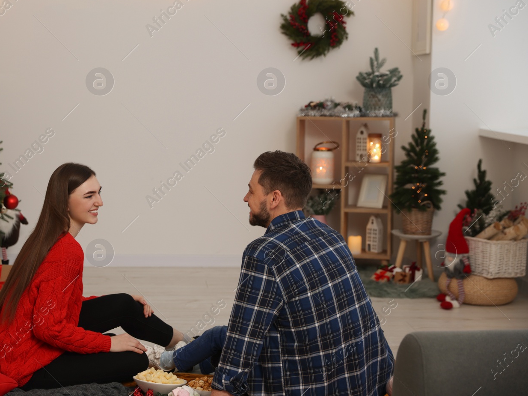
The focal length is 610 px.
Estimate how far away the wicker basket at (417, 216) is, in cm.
393.9
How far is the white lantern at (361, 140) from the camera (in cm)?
419.5
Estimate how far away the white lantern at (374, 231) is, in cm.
418.4
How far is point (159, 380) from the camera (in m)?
2.20
